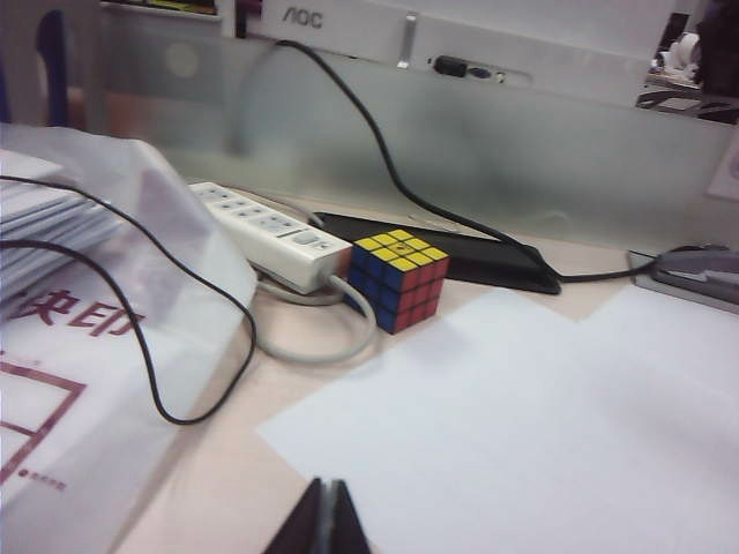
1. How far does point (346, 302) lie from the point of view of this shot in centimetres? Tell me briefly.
Maybe 43.6 centimetres.
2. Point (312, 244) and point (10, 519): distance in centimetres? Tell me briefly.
Roughly 26.6 centimetres.
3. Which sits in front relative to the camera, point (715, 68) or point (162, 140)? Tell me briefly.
Point (162, 140) is in front.
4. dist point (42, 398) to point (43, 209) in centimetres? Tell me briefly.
Approximately 12.5 centimetres.
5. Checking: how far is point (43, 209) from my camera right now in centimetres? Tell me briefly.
It's 32.3 centimetres away.
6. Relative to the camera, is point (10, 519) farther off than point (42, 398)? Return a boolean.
false
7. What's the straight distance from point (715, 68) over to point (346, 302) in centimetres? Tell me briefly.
210.3 centimetres
